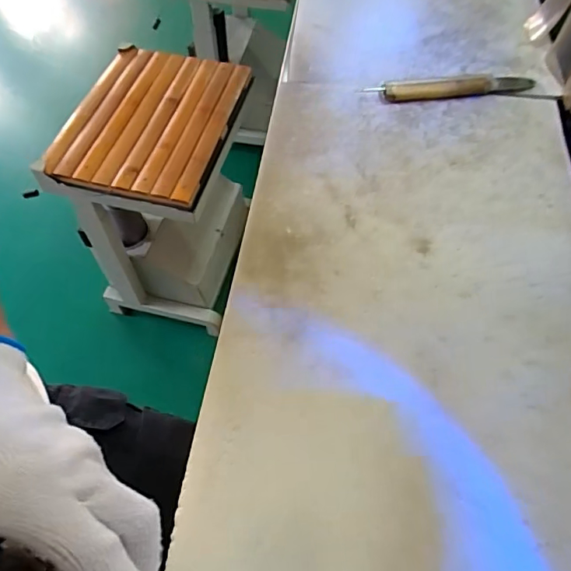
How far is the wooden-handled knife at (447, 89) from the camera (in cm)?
52.3
